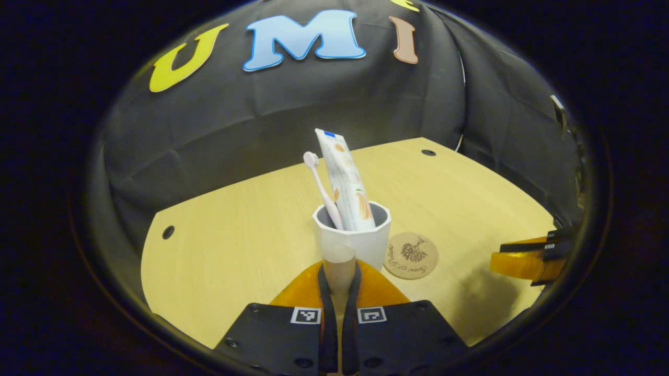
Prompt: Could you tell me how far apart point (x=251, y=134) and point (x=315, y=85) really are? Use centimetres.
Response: 28.3 centimetres

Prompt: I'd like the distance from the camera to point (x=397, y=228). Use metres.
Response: 0.299 metres

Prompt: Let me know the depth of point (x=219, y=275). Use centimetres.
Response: 22.9 centimetres

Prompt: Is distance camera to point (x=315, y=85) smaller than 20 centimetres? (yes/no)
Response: no

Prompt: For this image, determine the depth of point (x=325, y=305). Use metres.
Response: 0.071 metres

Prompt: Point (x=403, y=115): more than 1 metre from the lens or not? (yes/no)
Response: no

